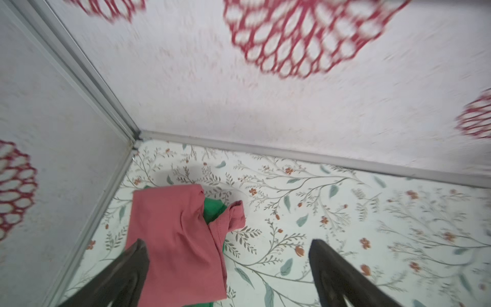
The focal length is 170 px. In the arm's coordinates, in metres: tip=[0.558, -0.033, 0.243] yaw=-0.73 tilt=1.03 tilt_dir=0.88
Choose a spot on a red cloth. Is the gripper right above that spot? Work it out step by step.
Red cloth: pixel (186, 276)
Going straight down, the gripper lands at: (239, 263)
Offset right in the picture: about -0.071 m
Offset up in the picture: about -0.015 m
Picture right, in the arm's axes = (cos(yaw), sin(yaw)) = (cos(-0.73), sin(-0.73)) = (0.745, -0.667)
Picture up, in the arm's axes = (-sin(yaw), cos(yaw)) = (0.667, 0.745)
Move = offset right * picture right + offset up * picture up = -0.071 * (0.745, -0.667) + (-0.015) * (0.667, 0.745) = (-0.063, 0.036) m
Target = tip + move = (0.558, -0.033) + (-0.063, 0.036) = (0.495, 0.003) m
Distance to move = sqrt((-0.063)^2 + 0.036^2) = 0.073 m
Lined up (within 0.02 m)? 0.073 >= 0.02, so no
